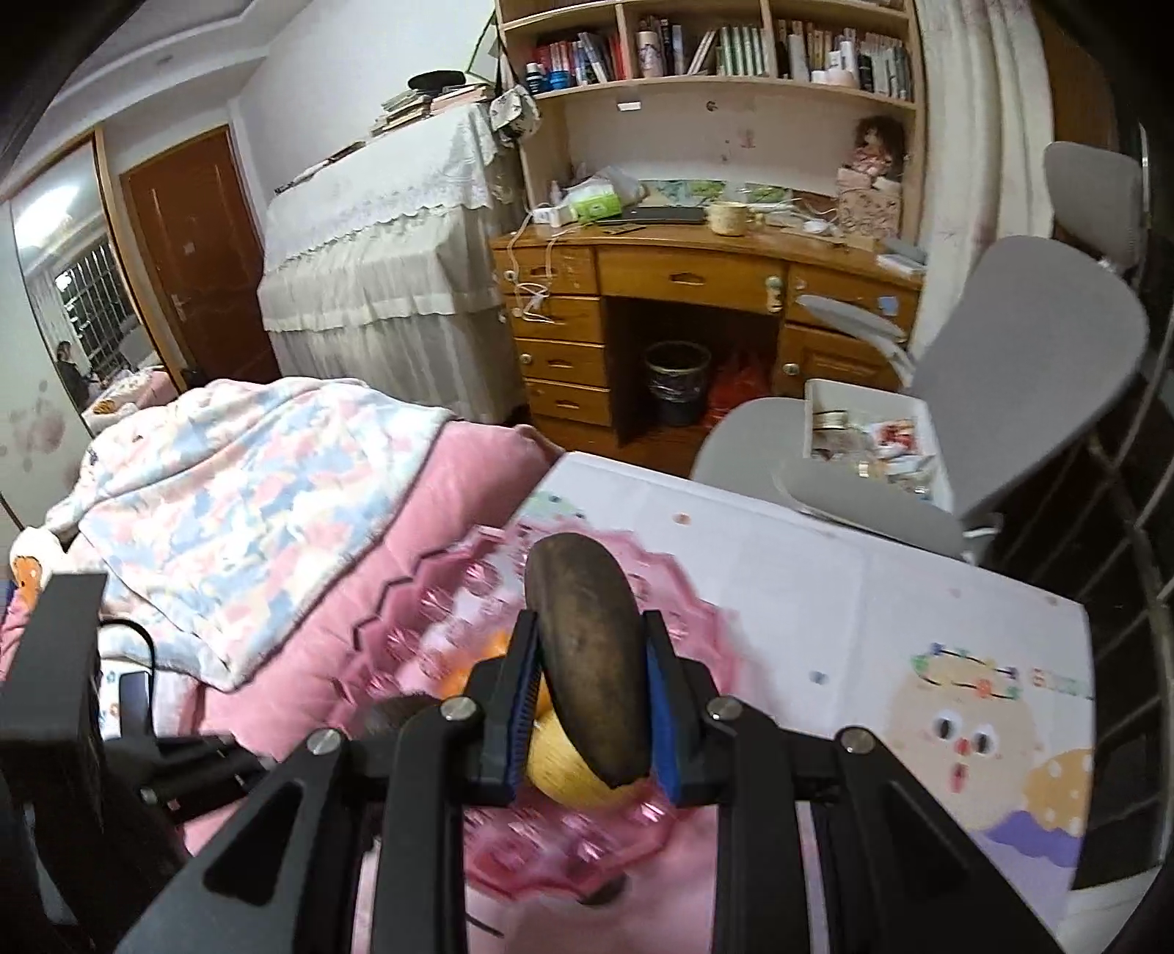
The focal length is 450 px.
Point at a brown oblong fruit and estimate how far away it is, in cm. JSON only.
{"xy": [580, 597], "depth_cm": 10.5}
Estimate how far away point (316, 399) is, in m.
0.937
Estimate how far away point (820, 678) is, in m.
0.295
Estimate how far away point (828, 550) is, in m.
0.374
